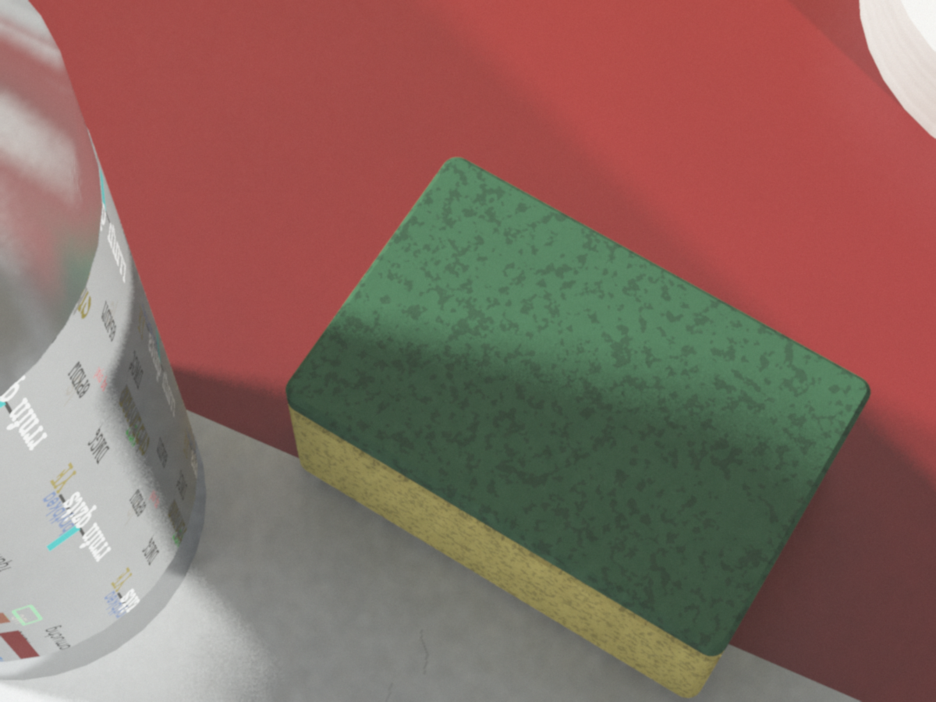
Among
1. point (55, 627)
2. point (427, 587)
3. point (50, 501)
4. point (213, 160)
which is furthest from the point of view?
point (213, 160)

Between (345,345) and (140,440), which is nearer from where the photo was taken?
(140,440)

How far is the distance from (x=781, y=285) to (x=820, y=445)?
0.213ft

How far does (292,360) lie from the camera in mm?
370

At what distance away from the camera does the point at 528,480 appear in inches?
12.51

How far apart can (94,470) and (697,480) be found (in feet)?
0.347

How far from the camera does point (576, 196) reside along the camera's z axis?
38.6 cm

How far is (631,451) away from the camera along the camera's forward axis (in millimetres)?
320

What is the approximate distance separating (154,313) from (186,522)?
55 mm

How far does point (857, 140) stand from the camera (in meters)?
0.392

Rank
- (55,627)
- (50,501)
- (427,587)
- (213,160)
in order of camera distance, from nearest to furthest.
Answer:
(50,501) < (55,627) < (427,587) < (213,160)

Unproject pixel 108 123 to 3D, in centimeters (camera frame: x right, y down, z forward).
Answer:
(-7.8, -4.9, 39.1)

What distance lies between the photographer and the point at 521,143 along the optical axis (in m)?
0.391

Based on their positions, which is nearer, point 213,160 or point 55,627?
point 55,627

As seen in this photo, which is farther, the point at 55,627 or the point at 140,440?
the point at 55,627

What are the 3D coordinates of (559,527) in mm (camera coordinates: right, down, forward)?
(16, 31, 314)

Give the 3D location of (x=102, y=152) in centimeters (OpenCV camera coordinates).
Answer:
(-7.8, -4.2, 38.8)

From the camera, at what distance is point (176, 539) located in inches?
13.15

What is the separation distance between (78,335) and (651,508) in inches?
4.50

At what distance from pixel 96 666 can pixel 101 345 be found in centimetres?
10.8

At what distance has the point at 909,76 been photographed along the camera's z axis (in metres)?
0.387

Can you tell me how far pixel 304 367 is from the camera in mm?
326
